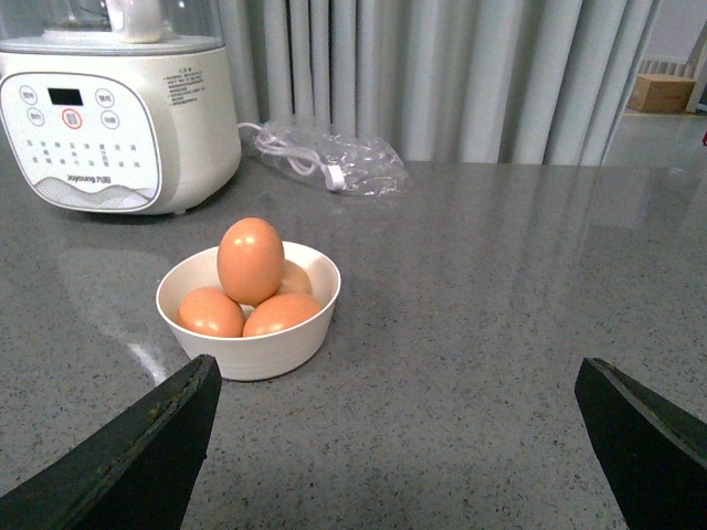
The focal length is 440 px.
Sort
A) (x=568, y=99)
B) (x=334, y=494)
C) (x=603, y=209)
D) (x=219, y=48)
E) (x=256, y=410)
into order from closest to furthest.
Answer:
(x=334, y=494)
(x=256, y=410)
(x=219, y=48)
(x=603, y=209)
(x=568, y=99)

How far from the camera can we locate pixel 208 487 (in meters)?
0.22

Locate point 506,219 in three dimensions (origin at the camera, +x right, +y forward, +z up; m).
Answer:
(0.176, 0.510, 0.059)

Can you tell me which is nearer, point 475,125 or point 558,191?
point 558,191

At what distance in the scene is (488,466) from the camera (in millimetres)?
228

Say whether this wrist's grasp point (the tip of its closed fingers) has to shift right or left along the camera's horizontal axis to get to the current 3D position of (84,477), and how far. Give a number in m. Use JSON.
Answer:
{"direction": "left", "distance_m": 0.047}

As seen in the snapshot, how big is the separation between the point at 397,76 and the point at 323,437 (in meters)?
0.57

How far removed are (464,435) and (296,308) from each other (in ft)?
0.40

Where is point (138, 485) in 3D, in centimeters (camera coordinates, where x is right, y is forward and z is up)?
(-3.5, 7.2, -3.5)

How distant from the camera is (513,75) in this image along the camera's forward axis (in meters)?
0.64

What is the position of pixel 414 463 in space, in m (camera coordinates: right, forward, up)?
(0.032, 0.229, -0.101)

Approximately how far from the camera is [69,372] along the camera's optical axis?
284 millimetres

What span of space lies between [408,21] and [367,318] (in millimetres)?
485

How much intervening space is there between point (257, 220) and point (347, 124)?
439 mm

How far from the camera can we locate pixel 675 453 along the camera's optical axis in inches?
2.83

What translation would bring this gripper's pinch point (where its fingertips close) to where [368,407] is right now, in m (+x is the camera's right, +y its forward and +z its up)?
(0.000, 0.160, -0.059)

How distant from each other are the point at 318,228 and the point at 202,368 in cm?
39.3

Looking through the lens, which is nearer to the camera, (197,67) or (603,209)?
(197,67)

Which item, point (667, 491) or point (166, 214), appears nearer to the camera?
point (667, 491)

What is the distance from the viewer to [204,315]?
0.895 feet

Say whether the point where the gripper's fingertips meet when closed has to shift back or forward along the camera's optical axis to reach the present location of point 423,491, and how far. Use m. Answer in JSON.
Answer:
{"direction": "forward", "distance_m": 0.115}

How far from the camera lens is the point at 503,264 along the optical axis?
415mm

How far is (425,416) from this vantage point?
256 mm

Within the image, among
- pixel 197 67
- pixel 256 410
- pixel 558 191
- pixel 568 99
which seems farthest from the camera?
pixel 568 99

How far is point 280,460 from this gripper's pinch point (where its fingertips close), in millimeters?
158

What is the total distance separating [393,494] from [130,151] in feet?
1.25

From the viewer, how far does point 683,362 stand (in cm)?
30.0
